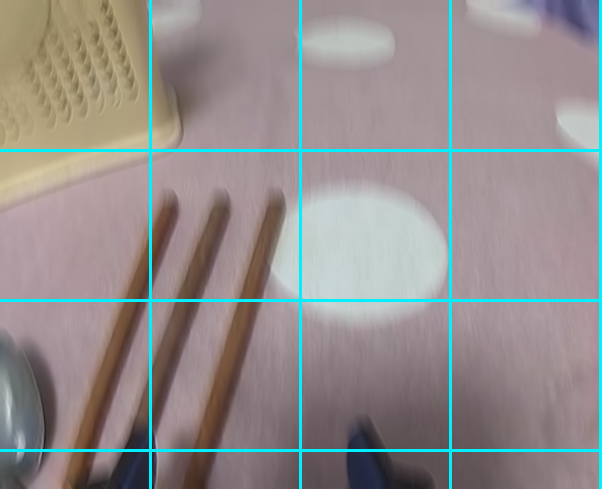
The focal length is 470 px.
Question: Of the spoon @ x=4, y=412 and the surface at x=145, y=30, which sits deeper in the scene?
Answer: surface at x=145, y=30

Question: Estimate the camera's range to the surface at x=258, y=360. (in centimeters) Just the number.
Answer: 15.2

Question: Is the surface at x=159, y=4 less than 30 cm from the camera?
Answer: no

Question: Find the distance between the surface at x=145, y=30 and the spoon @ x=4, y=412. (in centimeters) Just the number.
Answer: 17.6

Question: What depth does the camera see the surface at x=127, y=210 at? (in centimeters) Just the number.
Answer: 20.9

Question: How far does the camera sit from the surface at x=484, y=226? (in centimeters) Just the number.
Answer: 18.9

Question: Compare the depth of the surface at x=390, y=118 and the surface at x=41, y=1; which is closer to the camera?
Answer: surface at x=41, y=1

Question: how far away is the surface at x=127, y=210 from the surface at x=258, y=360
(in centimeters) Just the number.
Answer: 10.3

